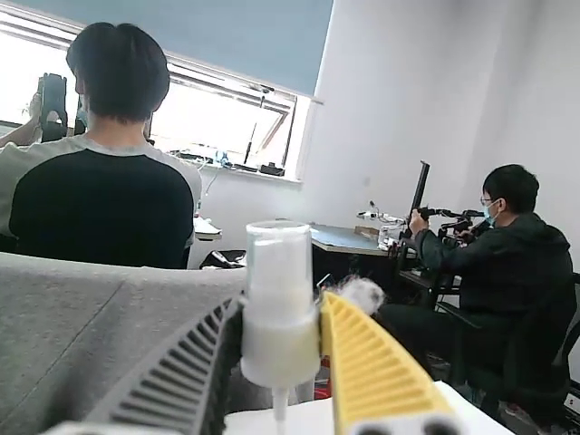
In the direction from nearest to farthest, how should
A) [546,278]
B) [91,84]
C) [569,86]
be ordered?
[91,84]
[546,278]
[569,86]

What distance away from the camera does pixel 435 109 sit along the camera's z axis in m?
3.282

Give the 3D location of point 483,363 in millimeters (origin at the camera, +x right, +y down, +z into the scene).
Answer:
(753, 565, 1606)

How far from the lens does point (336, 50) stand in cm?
286.4

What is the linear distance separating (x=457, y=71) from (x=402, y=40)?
545mm

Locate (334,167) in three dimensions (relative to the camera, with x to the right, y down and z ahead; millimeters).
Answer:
(332, -392, 3078)

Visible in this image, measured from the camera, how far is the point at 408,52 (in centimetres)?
308.9

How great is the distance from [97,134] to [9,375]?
52.6cm

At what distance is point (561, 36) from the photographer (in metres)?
2.673

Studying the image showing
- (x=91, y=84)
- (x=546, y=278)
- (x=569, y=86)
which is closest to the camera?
(x=91, y=84)

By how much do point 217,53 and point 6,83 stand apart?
116.4cm

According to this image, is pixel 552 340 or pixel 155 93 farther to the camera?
pixel 552 340

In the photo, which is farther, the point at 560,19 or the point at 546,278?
the point at 560,19

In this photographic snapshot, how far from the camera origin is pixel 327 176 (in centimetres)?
307.3

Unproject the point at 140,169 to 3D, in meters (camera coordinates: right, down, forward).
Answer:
(-0.320, -0.105, 0.876)

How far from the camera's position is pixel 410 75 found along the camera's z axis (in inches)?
123.69

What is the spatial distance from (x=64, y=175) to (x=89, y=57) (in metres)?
0.234

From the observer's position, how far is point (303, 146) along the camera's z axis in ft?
9.616

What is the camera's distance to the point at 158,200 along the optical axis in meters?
0.895

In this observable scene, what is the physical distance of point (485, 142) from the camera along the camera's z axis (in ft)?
10.059

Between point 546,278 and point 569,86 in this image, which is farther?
point 569,86

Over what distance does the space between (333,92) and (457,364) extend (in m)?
1.999

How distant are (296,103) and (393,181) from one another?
1.007 meters
